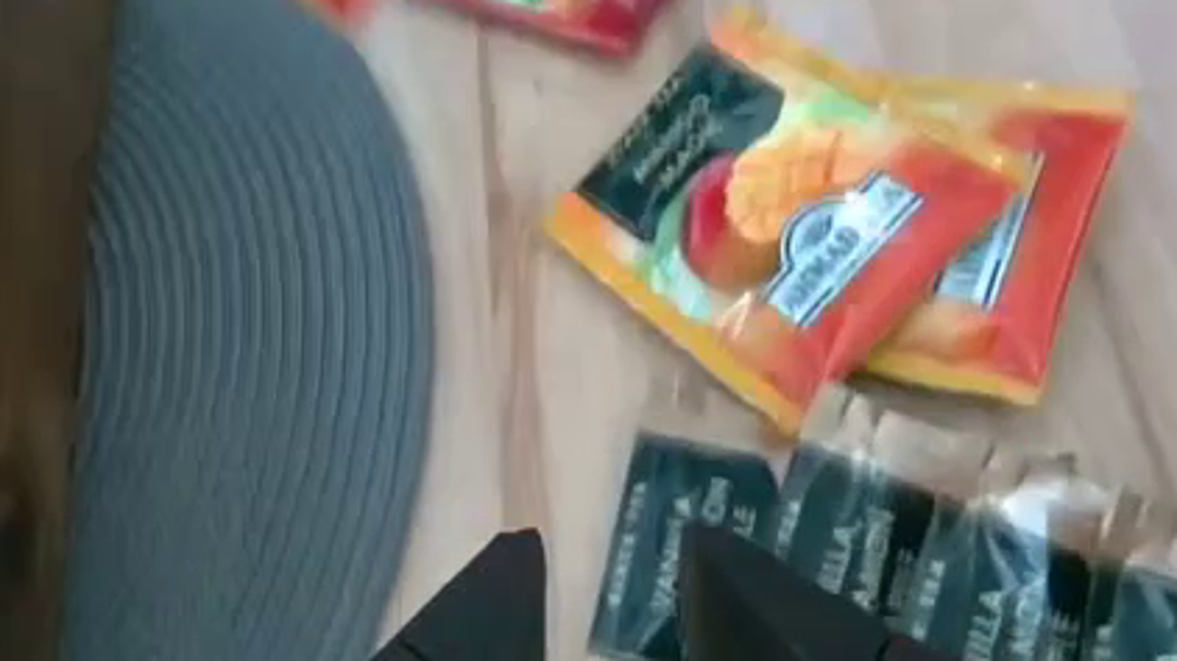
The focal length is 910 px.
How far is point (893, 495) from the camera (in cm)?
14.5
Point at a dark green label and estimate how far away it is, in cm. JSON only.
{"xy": [712, 112], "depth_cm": 19.3}
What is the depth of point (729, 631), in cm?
8.6
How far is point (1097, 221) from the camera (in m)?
0.173
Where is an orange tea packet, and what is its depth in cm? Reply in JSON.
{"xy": [785, 199], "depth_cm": 17.7}
